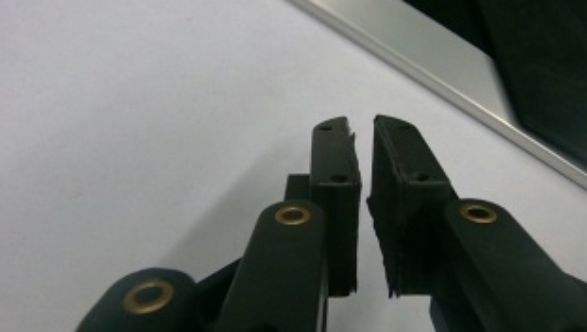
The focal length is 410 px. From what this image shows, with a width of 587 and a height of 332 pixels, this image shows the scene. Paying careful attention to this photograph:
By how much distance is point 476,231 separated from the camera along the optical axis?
6.7cm

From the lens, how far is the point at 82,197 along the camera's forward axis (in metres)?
0.117

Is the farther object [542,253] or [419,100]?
[419,100]

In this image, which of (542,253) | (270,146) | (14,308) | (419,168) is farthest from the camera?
(270,146)

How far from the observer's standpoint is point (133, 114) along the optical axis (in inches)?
5.15

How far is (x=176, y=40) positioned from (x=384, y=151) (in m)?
0.090

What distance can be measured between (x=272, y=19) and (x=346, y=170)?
0.097m

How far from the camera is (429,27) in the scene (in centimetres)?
17.3

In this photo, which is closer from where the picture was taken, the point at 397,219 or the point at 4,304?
the point at 397,219

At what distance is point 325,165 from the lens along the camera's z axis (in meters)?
0.087

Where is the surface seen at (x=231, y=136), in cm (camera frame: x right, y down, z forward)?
(-1.9, -0.9, 13.4)

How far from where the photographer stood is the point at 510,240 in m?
0.064

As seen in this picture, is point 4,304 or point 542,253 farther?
point 4,304

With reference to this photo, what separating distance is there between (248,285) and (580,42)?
209 mm

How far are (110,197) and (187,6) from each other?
0.252ft

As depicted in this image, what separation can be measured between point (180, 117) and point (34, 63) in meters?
0.046

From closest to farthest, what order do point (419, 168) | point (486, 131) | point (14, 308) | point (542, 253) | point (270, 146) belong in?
point (542, 253), point (419, 168), point (14, 308), point (270, 146), point (486, 131)

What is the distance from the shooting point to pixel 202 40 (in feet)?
0.488

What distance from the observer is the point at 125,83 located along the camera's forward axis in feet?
0.443

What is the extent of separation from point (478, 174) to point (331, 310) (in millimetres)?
76

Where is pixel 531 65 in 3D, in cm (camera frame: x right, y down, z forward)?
(10.5, -4.5, 17.2)

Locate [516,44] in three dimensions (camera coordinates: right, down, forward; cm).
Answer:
(10.1, -5.5, 17.6)

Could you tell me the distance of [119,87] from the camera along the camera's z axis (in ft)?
0.439
